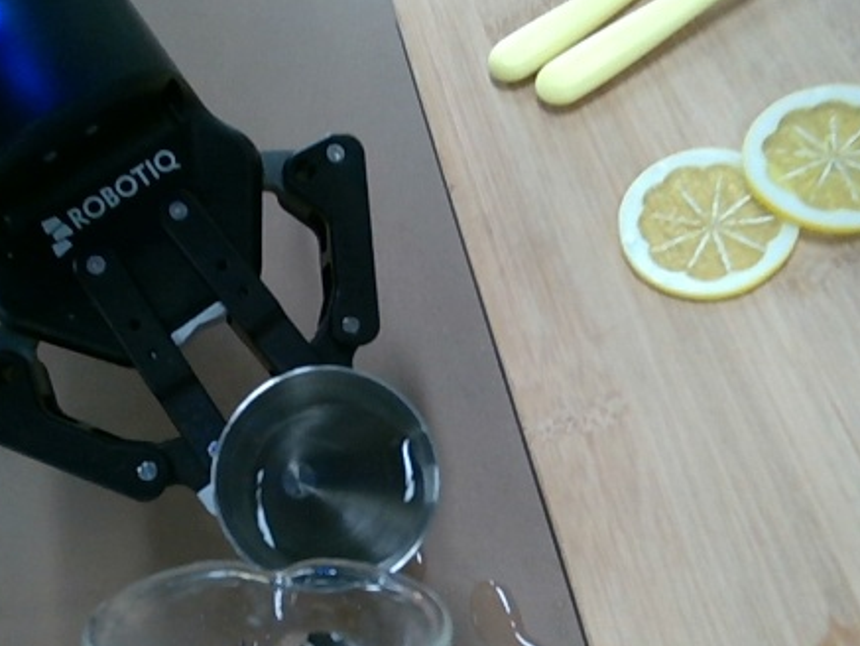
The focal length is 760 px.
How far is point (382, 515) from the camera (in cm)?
17.2
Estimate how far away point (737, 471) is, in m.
0.235
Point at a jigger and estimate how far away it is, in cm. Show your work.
Location: (323, 473)
Edges: (213, 466), (437, 466)
Apparent size = 437 - 213 = 224 px
Physical size ≈ 5.0 cm
Distance = focal length × physical size / apparent size = 760 × 5.0 / 224 = 17.0 cm
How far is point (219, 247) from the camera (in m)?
0.190
